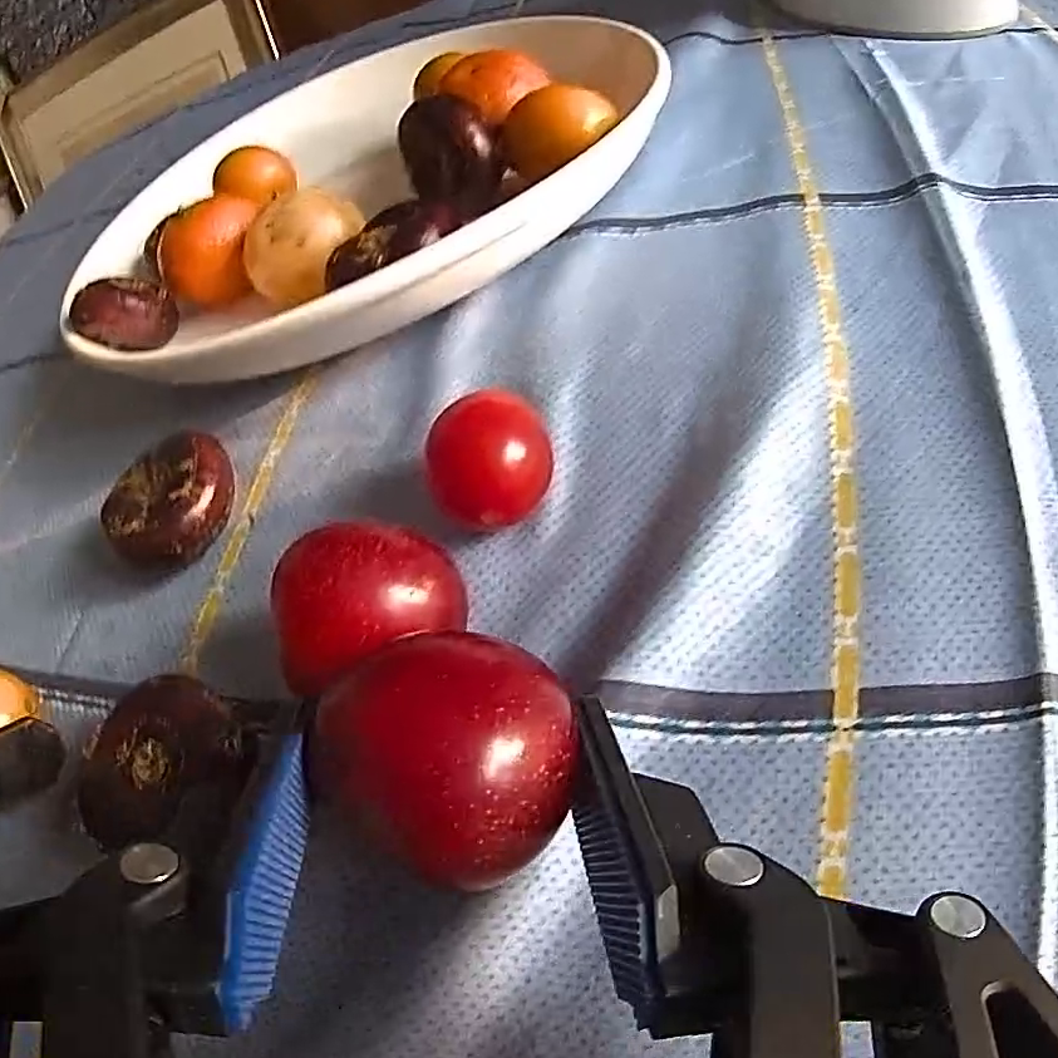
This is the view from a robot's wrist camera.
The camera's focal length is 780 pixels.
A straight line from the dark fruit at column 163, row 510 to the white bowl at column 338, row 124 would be 26.1 cm long.
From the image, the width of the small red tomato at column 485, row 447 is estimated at 2.8 cm.
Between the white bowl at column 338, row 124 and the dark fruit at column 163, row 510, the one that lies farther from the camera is the white bowl.
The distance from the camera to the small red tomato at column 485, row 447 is 16.4 cm.
